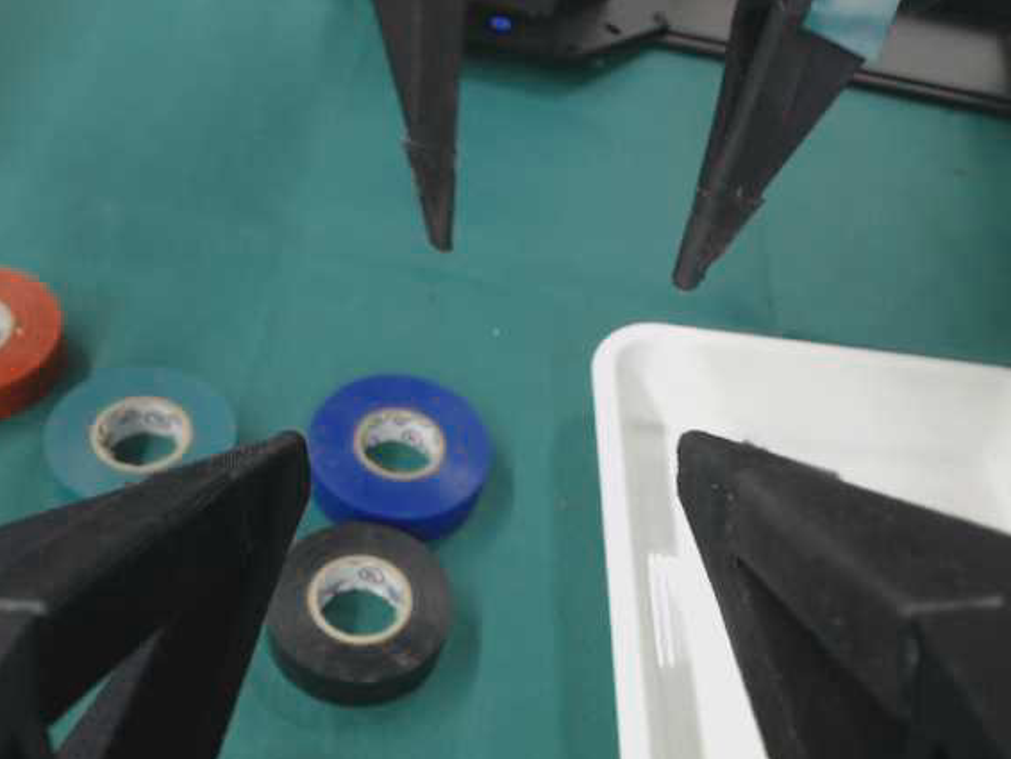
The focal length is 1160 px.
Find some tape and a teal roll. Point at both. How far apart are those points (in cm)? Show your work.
Tape: pixel (384, 409), depth ≈ 46.7 cm
Teal roll: pixel (129, 424), depth ≈ 44.8 cm
Offset across the image ≈ 9.7 cm
Depth offset = 46.7 - 44.8 = 1.9 cm
Total distance = sqrt(offset across the image^2 + depth offset^2) = sqrt(9.7^2 + 1.9^2) = 9.9 cm
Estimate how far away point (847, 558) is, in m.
0.101
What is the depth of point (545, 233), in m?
0.581
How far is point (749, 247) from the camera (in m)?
0.605
